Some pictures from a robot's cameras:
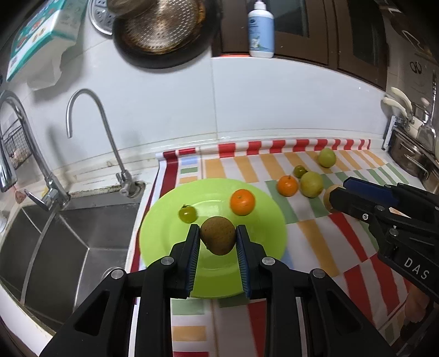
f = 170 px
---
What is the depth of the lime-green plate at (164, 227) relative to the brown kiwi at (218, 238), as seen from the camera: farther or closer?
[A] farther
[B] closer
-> [A] farther
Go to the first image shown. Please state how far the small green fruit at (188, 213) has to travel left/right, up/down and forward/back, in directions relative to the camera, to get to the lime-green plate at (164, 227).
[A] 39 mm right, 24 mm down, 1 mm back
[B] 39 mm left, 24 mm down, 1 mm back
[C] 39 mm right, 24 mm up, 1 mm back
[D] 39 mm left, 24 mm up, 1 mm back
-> [B] 39 mm left, 24 mm down, 1 mm back
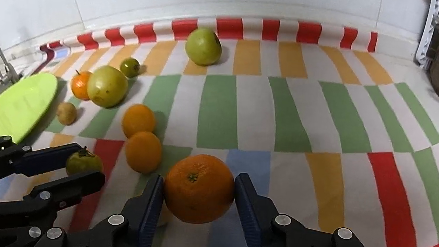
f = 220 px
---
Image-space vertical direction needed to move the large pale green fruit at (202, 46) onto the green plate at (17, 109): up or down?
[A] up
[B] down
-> [B] down
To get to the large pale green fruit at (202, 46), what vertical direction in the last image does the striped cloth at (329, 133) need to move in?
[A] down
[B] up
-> [B] up
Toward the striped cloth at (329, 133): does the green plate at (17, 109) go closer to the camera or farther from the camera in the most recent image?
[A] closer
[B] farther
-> [A] closer
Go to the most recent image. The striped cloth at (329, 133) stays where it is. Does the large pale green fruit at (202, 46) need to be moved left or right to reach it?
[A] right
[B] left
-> [A] right
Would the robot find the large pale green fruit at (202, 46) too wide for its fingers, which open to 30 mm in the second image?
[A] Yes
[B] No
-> [A] Yes
